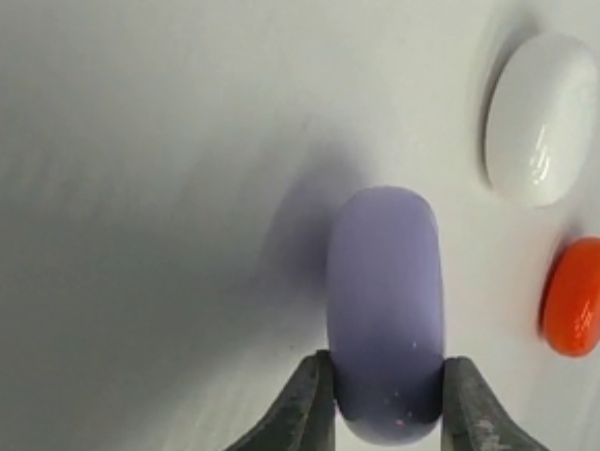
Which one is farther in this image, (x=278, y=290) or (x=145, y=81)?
(x=278, y=290)

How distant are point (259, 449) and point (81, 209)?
4.1 cm

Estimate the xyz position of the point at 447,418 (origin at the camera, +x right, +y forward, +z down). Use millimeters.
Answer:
(22, 120, 29)

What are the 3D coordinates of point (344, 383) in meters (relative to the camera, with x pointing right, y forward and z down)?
(0.008, 0.137, 0.027)

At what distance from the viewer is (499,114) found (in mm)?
208

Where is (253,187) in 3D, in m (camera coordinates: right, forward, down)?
(-0.008, 0.142, -0.006)

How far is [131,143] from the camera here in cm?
11.8

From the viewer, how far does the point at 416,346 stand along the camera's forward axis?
0.435 feet

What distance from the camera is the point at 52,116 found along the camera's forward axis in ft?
0.348

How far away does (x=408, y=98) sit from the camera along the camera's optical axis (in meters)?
0.179

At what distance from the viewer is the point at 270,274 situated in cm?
15.2

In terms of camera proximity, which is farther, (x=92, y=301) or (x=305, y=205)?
(x=305, y=205)

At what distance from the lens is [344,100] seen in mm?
158

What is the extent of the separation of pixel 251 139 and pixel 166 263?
0.085 ft

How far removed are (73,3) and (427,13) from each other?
92 millimetres

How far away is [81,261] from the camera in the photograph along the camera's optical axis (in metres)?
0.116

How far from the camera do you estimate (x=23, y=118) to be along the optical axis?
10.3cm

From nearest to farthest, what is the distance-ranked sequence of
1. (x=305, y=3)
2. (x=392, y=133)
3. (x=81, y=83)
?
(x=81, y=83) < (x=305, y=3) < (x=392, y=133)

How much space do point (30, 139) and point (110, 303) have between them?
0.093 feet

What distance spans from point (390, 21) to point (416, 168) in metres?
0.039

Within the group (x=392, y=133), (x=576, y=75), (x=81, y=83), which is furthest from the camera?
(x=576, y=75)

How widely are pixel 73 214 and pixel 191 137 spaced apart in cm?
2.3
